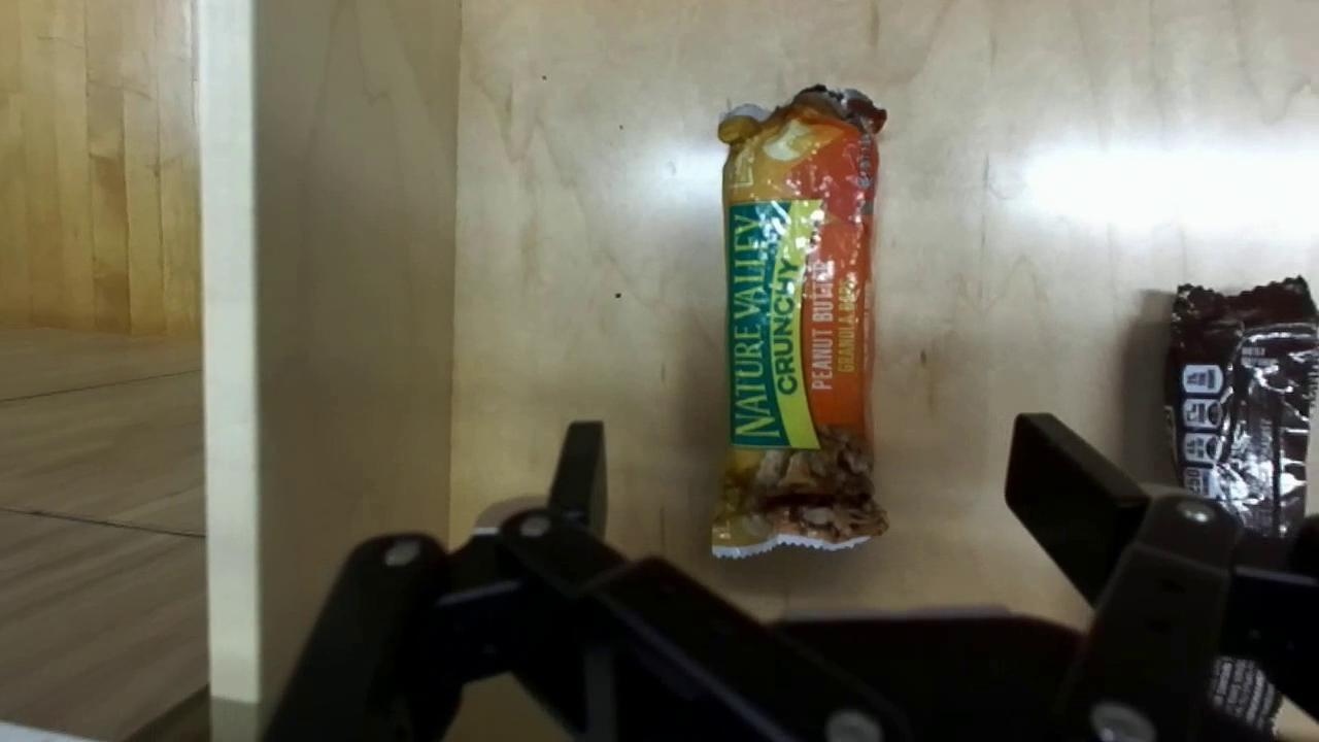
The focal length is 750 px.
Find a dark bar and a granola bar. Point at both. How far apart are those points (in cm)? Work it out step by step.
Dark bar: at (1247, 412), depth ≈ 18.3 cm
Granola bar: at (803, 319), depth ≈ 19.7 cm
Difference in the image plane ≈ 10.8 cm
Depth difference = 19.7 - 18.3 = 1.4 cm
Distance = √(difference in the image plane² + depth difference²) = √(10.8² + 1.4²) = 10.9 cm
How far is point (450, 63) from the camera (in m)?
0.234
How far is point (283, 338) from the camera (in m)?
0.170
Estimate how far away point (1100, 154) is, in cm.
20.4
